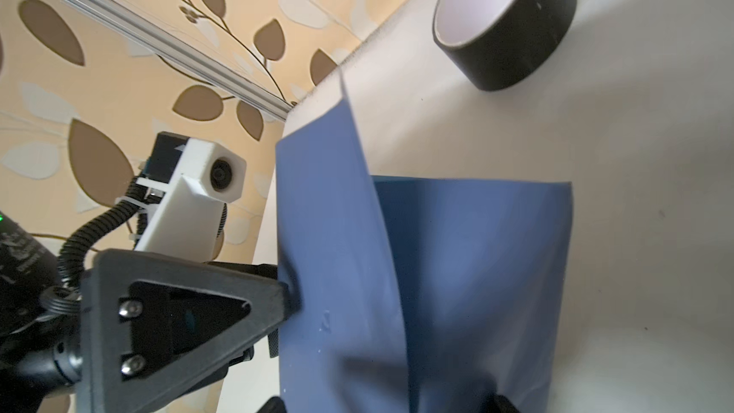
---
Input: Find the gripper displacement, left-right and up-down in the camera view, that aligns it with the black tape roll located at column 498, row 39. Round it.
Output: Move 7 cm to the right and 12 cm up to align with the black tape roll located at column 498, row 39.
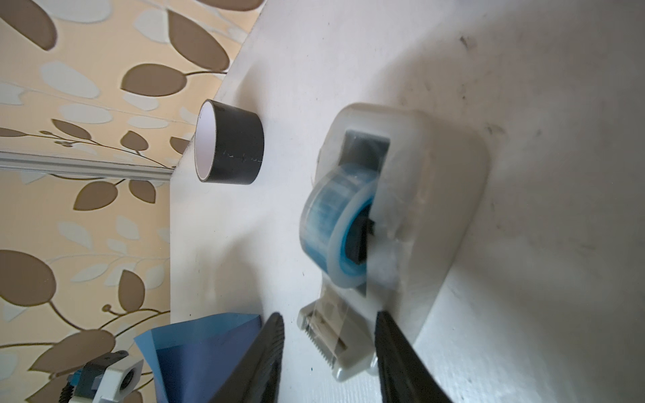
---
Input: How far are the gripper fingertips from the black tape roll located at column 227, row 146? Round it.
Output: 19 cm, roughly.
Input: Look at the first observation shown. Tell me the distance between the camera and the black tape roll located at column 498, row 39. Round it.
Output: 18 cm or so.
